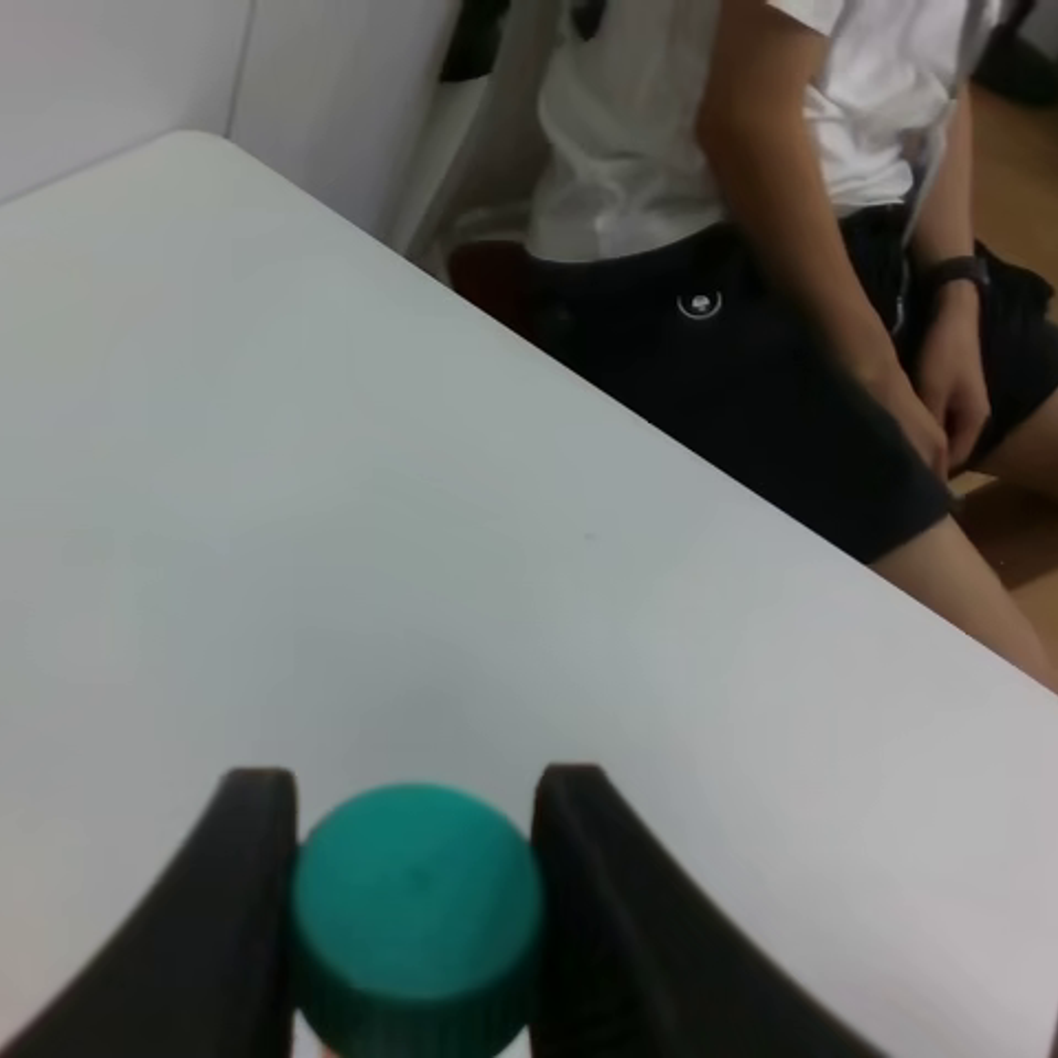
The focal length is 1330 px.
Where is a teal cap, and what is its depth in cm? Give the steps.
Pixel: (415, 913)
Endpoints: (292, 920), (543, 920)
Apparent span = 543 - 292 = 251 px
Real span ≈ 2.0 cm
Distance from the camera = focal length * real span / apparent span = 1330 * 2.0 / 251 = 10.6 cm
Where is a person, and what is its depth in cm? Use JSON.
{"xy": [763, 221], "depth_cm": 91.9}
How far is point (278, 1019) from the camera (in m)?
0.109
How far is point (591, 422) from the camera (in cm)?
63.6
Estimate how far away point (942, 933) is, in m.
0.494
